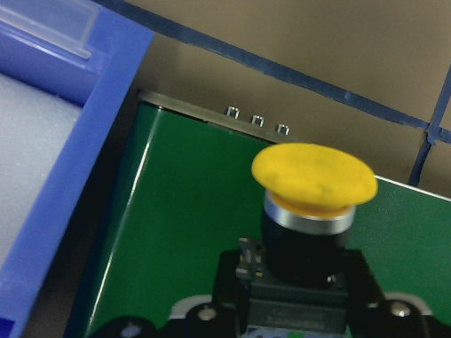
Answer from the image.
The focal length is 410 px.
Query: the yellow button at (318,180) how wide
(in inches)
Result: 1.7 inches
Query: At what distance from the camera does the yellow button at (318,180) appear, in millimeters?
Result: 140 millimeters
